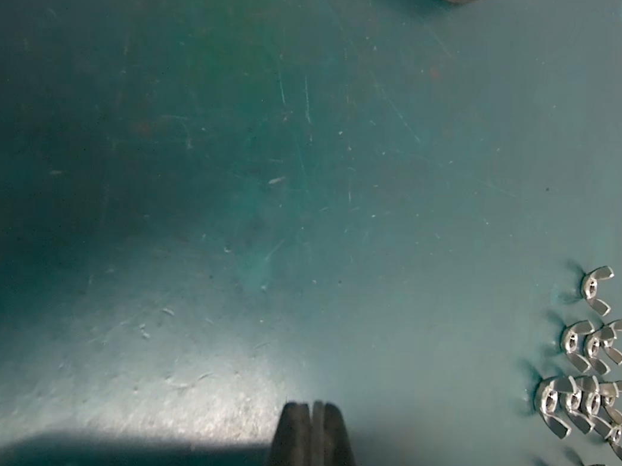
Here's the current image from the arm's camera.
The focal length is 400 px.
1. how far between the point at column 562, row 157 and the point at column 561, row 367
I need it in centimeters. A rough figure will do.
~14 centimeters.
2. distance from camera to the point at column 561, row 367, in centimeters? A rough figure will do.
~29 centimeters.
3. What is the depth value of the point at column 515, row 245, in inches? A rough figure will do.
~10 inches.
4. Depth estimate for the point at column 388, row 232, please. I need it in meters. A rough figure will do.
~0.19 meters.
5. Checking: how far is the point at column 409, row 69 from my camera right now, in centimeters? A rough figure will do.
~18 centimeters.
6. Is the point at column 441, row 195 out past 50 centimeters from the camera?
No.
